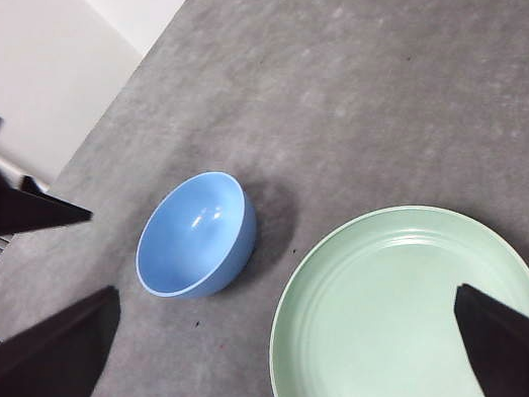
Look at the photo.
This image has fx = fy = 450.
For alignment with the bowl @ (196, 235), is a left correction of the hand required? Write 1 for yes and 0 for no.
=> 1
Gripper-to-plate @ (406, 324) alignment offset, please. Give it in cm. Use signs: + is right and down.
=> [+8.7, +14.3]
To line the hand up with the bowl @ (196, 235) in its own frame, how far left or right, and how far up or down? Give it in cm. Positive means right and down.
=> [-10.0, +15.6]
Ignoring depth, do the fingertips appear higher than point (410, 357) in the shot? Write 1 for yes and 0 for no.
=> 1
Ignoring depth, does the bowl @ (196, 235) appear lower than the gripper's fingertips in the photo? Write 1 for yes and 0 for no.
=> 0
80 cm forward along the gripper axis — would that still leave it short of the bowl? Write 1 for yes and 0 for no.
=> 0
